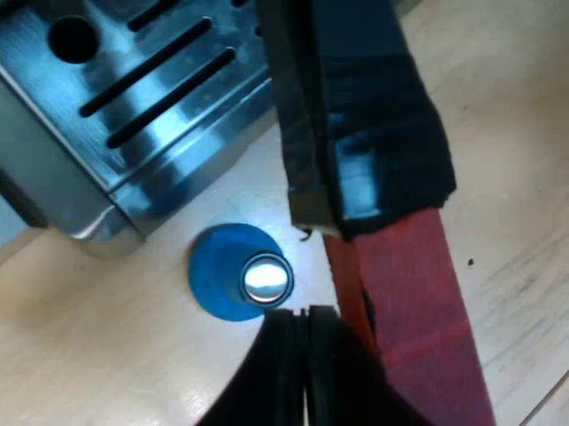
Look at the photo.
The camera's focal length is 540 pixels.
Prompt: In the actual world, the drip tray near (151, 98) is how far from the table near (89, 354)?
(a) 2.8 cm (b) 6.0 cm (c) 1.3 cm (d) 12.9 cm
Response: d

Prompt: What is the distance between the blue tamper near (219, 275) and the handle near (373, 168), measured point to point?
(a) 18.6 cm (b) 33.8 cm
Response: a

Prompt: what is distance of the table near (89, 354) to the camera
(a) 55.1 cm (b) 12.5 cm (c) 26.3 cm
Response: c

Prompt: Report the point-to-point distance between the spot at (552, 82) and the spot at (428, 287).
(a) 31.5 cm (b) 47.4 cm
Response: a

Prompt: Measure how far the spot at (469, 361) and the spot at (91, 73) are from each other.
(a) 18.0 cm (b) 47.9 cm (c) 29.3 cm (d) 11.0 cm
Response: a

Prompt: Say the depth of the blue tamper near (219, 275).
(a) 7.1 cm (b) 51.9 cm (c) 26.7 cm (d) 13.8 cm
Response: c

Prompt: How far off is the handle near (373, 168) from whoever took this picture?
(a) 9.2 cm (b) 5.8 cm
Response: a

